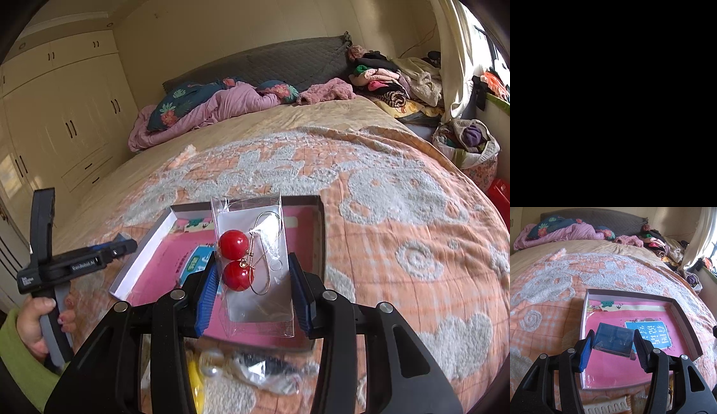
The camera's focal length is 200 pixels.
Comparing pixel <263, 271> and pixel <266, 189>, the smaller distance from the camera belongs to pixel <263, 271>.
Pixel <313, 96> lies at roughly 44.3 inches from the camera.
Looking at pixel <381, 203> and pixel <180, 227>, the one further back is pixel <180, 227>.
The camera's distance to pixel <375, 219> comes out to 10.3 inches.
The estimated depth of pixel <185, 262> from the camera is 11.7 inches.
The actual distance between pixel <263, 271> and pixel <185, 262> is close to 9.1 inches.
